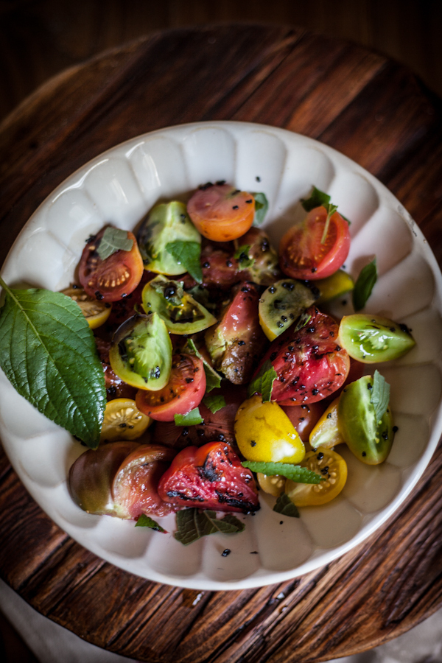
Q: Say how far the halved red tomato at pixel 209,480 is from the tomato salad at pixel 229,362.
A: about 62 millimeters
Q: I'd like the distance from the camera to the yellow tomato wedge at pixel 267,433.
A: about 305 millimeters
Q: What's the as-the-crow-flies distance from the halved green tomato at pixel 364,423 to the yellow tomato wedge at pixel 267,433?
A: about 49 millimeters
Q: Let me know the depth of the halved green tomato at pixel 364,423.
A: about 307 millimeters
